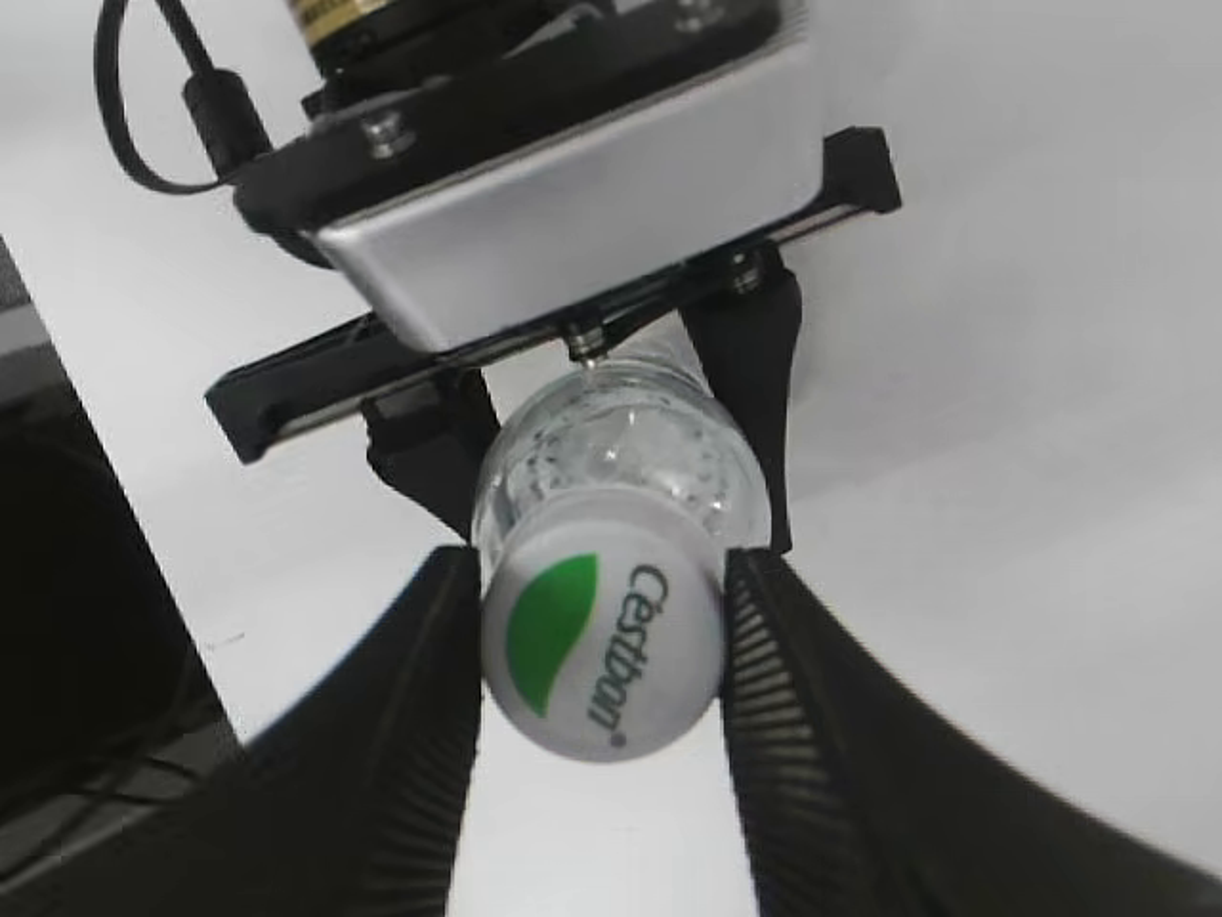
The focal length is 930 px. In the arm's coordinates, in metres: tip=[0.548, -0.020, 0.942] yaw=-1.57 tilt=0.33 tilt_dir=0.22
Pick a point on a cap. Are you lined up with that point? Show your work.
Cap: at (602, 656)
Spot straight below the gripper: (606, 620)
Offset right in the picture: about 0.000 m
Offset up in the picture: about 0.001 m
Picture right, in the arm's axes = (cos(yaw), sin(yaw)) = (cos(-1.57), sin(-1.57)) = (0.001, -1.000)
Picture up, in the arm's axes = (-sin(yaw), cos(yaw)) = (1.000, 0.001)
Move = offset right * picture right + offset up * picture up = 0.000 * (0.001, -1.000) + 0.001 * (1.000, 0.001) = (0.001, 0.000) m
New position = tip + move = (0.548, -0.020) + (0.001, 0.000) = (0.549, -0.020) m
Length of the move = sqrt(0.001^2 + 0.000^2) = 0.001 m
Lined up (within 0.02 m)? 0.001 < 0.02, so yes
